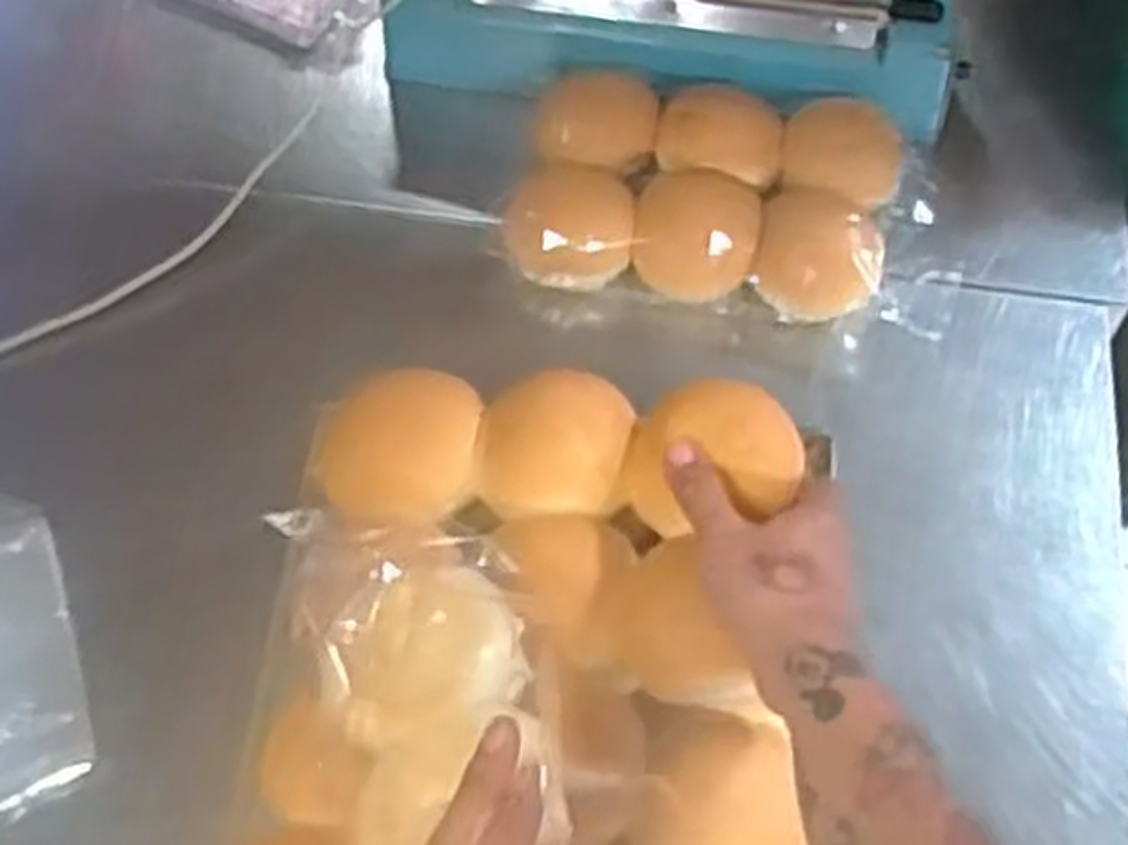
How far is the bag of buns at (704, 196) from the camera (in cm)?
95.5
